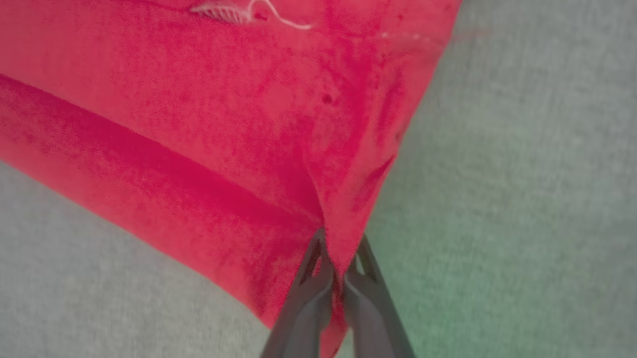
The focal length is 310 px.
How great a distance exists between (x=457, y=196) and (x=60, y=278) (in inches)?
6.43

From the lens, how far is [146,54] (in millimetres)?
110

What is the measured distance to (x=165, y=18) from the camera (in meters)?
0.110

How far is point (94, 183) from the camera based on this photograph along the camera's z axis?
0.115m

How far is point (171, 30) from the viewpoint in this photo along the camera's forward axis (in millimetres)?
109

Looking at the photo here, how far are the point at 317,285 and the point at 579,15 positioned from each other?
129 mm

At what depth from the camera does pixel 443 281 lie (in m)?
0.108

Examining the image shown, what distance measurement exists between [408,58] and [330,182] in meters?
0.046

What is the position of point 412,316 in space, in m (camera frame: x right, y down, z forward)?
(0.034, 0.049, 0.110)

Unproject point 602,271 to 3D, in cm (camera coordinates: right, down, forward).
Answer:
(9.9, 3.2, 10.2)

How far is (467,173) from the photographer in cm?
10.8

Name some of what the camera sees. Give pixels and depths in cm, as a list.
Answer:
- red fabric [192,114]: 11.0 cm

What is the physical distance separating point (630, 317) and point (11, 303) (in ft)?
0.818

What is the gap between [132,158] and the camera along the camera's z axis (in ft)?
0.373

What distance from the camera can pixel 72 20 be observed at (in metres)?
0.113
